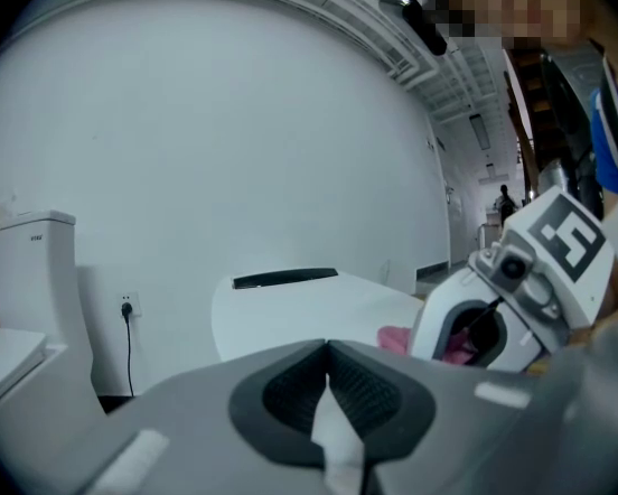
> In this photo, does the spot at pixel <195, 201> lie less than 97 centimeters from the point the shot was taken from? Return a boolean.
true
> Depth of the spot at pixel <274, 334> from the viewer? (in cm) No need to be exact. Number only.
21
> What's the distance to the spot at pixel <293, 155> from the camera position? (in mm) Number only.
730
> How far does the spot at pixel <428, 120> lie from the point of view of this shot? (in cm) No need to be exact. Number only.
172
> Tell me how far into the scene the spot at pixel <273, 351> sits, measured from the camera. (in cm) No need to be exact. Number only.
8
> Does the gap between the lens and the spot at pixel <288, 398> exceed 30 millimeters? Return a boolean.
true
